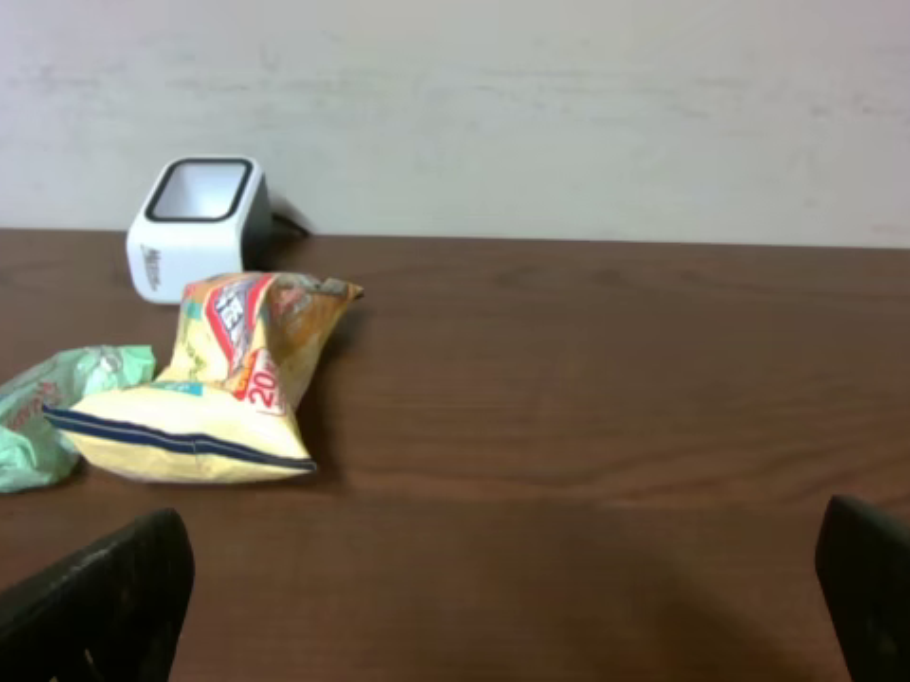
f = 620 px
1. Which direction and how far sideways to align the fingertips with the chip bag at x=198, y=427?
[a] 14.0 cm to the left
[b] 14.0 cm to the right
a
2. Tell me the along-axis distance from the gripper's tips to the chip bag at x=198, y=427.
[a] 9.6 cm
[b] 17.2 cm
b
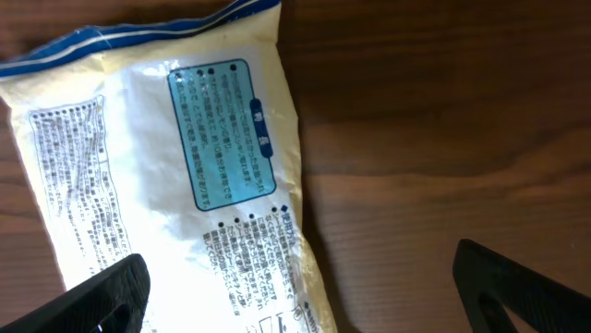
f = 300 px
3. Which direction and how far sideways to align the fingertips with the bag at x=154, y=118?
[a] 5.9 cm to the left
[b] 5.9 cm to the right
a
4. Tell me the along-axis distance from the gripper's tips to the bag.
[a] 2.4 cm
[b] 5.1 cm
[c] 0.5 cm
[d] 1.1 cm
b
